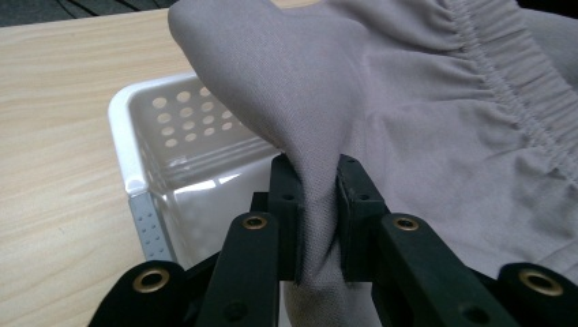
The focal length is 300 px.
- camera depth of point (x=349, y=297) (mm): 82
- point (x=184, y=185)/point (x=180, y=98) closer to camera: point (x=180, y=98)
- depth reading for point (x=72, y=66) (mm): 260
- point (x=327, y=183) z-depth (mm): 93
